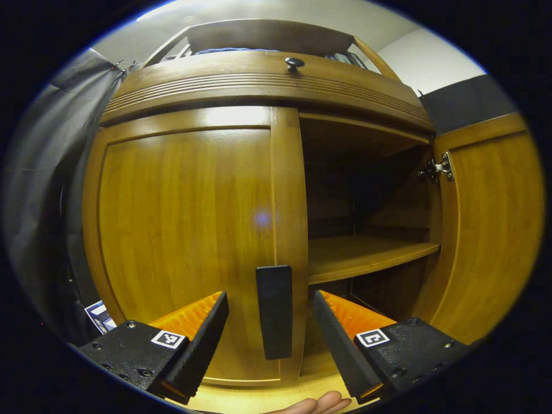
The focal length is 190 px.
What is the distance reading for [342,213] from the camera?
21.03 inches

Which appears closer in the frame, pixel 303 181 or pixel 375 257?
pixel 303 181

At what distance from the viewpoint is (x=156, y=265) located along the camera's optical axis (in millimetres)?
147

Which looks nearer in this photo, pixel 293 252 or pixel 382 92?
pixel 293 252

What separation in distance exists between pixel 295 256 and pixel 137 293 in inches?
7.24

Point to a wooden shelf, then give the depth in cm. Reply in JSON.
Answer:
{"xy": [363, 256], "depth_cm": 25.2}

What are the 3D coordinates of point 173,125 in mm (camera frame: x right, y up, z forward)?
(-106, 98, 154)

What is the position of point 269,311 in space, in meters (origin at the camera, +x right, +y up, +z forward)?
(-0.004, -0.101, 0.133)

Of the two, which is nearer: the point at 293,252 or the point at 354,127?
the point at 293,252

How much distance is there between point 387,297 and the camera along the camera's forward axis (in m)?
0.359

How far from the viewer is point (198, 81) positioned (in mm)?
153

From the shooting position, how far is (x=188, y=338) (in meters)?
0.064

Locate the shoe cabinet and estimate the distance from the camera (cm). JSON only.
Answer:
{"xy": [260, 80], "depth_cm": 16.3}

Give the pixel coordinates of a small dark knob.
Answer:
[295, 62]

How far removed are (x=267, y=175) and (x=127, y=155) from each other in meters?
0.159

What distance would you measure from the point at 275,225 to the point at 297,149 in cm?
8.8

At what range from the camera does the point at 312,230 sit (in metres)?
0.520

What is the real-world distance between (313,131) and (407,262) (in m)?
0.353

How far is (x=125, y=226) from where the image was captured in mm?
142

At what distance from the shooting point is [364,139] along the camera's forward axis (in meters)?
0.253
